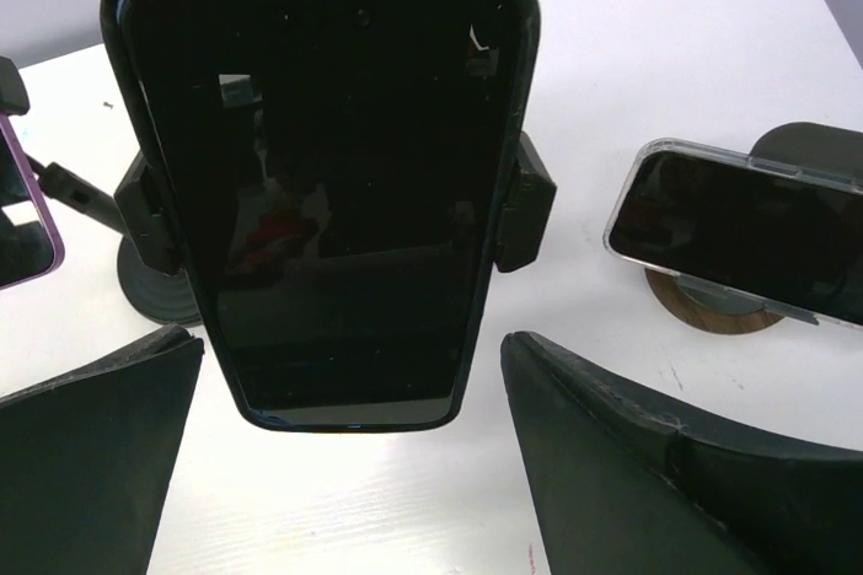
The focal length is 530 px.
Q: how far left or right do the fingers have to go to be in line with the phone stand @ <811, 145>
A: 20.8cm to the right
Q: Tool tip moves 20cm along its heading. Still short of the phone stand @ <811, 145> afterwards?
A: no
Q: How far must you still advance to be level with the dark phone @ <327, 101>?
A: about 0.7cm
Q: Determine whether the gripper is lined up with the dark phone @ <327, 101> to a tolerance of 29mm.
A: no
